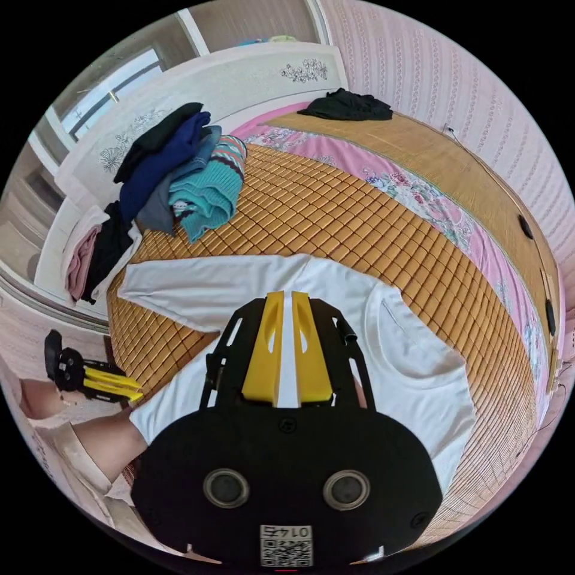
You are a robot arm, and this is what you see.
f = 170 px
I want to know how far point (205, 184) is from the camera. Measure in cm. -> 30.8 centimetres
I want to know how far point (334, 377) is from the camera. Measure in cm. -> 6.3 centimetres
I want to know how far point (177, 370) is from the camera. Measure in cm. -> 27.2 centimetres
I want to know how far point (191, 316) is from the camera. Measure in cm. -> 29.3 centimetres
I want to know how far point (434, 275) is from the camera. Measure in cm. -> 24.9 centimetres
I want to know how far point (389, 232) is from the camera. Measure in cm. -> 29.9 centimetres
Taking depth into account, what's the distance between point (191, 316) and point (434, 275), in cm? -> 47.9 centimetres
